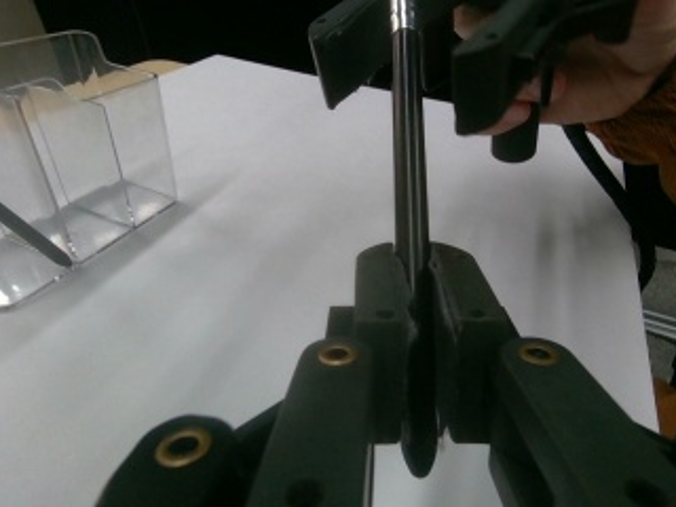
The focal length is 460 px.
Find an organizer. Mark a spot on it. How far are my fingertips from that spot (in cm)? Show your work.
Where the fingertips would meet: at (407, 284), depth ≈ 11.4 cm
Organizer: at (43, 121), depth ≈ 21.0 cm
Forward = object depth - fingertip depth = 21.0 - 11.4 = 9.6 cm
Right of the fingertips ≈ -16.0 cm
Down from the fingertips ≈ -6.9 cm
Distance = √(forward² + right² + down²) = √(9.6² + (-16.0)² + (-6.9)²) = 19.9 cm
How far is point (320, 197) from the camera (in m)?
0.341
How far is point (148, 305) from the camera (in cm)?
23.8
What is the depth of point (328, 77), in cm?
13.8
